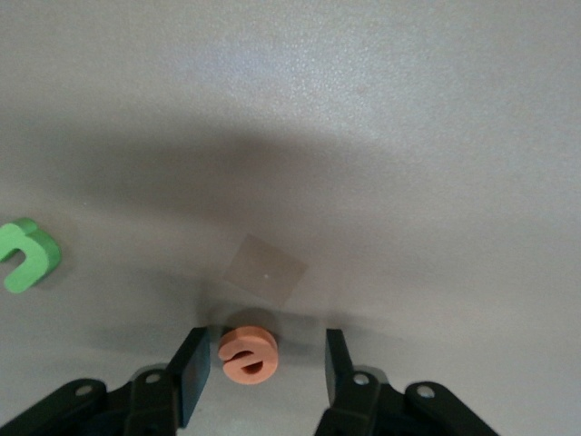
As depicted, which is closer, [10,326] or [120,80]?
[120,80]

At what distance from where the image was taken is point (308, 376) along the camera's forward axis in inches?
6.55

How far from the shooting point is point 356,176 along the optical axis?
0.469 ft

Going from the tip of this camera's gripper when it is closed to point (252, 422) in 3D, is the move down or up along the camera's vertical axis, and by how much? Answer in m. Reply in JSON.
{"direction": "down", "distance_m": 0.040}

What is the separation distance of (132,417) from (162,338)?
67mm

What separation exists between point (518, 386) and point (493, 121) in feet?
0.435

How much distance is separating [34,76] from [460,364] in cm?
21.9

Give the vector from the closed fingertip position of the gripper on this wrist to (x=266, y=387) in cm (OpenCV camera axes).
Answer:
(-0.2, 2.0, 0.3)

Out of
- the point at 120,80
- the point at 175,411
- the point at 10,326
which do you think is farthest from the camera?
the point at 10,326

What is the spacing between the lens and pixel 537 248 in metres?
0.156

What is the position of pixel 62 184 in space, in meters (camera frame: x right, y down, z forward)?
(-0.091, -0.014, 0.137)

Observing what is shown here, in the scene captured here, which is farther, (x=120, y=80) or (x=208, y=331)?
(x=208, y=331)

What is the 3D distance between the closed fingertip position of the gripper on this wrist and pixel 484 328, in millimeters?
102

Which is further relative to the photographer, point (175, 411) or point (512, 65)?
point (512, 65)

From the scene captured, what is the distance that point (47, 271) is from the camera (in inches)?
5.54

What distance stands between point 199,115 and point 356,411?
4.45 inches

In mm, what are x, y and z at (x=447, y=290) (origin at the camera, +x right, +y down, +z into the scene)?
(70, 32, 159)

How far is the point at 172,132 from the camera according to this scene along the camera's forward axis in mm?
134

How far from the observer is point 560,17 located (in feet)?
0.432

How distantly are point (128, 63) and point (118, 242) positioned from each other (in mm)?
70

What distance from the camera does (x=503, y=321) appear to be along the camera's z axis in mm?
165

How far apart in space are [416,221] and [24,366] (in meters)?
0.186

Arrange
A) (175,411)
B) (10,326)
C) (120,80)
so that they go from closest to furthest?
(175,411) < (120,80) < (10,326)

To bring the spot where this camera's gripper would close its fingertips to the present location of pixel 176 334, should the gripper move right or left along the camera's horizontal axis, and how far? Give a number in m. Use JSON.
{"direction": "left", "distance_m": 0.041}

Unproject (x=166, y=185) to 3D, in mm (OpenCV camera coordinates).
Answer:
(-50, -13, 140)

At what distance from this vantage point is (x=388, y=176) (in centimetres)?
14.4

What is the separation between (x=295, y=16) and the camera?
0.126 metres
